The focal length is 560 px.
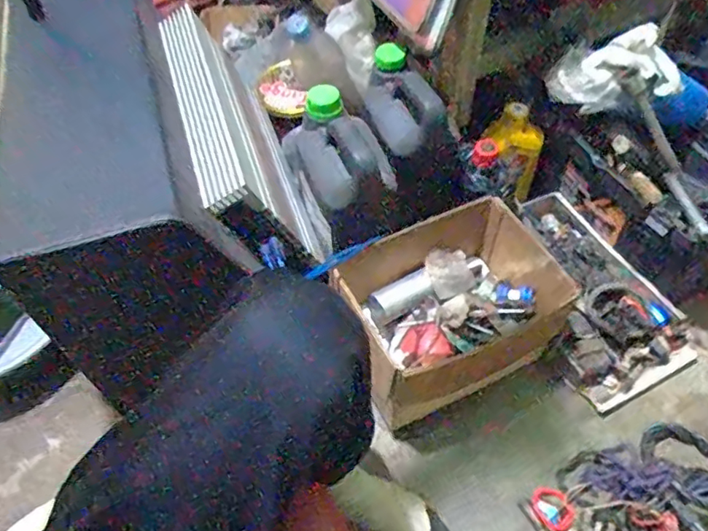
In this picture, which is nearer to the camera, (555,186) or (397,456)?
(397,456)

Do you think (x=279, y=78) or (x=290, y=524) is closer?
(x=290, y=524)

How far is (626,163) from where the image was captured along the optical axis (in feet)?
2.82

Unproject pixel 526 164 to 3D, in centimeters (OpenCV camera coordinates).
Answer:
(28.7, -16.9, 94.7)

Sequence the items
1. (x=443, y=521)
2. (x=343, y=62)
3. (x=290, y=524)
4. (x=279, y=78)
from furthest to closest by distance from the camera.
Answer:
(x=279, y=78) > (x=343, y=62) > (x=443, y=521) > (x=290, y=524)

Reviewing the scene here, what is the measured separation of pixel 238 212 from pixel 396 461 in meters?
0.41

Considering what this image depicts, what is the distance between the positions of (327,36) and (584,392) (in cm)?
67.4

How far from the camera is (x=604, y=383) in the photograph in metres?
0.83

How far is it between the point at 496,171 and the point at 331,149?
10.47 inches

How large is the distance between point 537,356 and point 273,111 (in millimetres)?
640

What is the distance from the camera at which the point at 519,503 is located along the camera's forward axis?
2.511ft

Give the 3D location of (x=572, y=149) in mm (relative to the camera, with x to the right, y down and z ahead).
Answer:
(353, -187, 918)

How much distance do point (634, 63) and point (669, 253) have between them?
0.31 meters

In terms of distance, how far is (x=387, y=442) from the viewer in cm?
80.5

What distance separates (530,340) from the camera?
818 mm

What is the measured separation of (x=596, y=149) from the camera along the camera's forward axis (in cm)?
87.6

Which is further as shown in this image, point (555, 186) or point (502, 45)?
point (555, 186)

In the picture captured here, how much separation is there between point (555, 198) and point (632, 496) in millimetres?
480

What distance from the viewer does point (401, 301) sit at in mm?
842

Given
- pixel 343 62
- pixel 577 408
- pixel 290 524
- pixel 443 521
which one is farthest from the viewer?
pixel 343 62

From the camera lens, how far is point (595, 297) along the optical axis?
837mm

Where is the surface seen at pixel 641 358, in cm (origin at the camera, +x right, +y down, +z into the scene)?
(42.1, 13.6, 83.8)

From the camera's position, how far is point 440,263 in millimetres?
871
